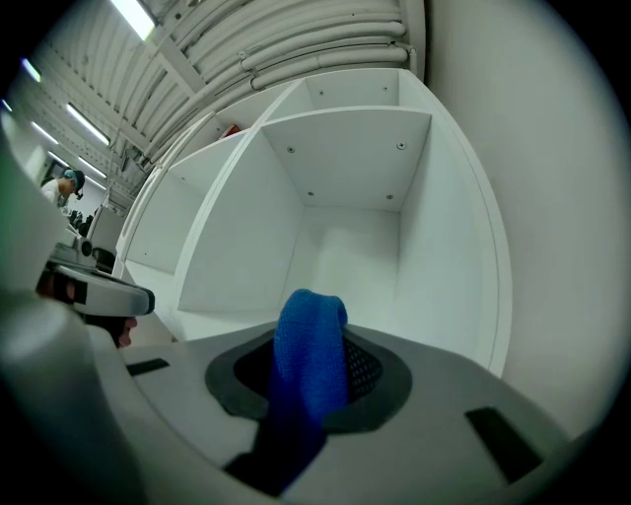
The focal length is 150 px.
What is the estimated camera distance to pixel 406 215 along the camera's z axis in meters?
0.274

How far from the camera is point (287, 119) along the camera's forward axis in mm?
182

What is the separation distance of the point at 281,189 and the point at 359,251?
0.724 feet

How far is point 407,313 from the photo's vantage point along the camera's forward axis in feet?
0.667

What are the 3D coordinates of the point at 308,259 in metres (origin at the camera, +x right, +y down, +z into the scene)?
(-0.017, 0.025, 0.367)

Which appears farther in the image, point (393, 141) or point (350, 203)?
point (350, 203)

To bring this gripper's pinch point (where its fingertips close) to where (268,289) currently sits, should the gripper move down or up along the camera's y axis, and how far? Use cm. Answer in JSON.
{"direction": "down", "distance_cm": 3.0}

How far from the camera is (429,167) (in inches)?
6.27

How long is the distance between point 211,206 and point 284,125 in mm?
167

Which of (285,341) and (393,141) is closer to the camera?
(285,341)

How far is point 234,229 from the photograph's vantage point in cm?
19.6

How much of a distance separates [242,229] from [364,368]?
0.220 meters

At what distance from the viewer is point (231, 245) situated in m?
0.194

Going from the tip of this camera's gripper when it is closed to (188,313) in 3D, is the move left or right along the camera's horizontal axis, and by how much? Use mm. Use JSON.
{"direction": "left", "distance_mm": 135}

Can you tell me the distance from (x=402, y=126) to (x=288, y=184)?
0.804ft

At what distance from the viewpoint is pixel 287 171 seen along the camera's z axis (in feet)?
0.968

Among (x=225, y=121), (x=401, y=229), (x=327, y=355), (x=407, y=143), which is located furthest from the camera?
(x=225, y=121)

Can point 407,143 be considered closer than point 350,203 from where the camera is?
Yes

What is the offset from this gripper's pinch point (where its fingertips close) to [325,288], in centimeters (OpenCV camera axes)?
(3.2, 3.6, 22.7)

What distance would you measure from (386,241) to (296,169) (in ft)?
0.845

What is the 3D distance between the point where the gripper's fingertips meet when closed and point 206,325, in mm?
113

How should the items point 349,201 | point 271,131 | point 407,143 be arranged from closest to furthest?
point 407,143 → point 271,131 → point 349,201

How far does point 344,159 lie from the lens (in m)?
0.238

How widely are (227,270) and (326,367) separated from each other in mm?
184

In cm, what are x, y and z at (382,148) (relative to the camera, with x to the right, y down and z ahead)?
(10.6, -16.0, 19.6)

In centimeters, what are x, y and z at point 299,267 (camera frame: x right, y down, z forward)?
(-3.9, 4.5, 36.6)

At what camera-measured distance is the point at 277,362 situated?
6.5cm
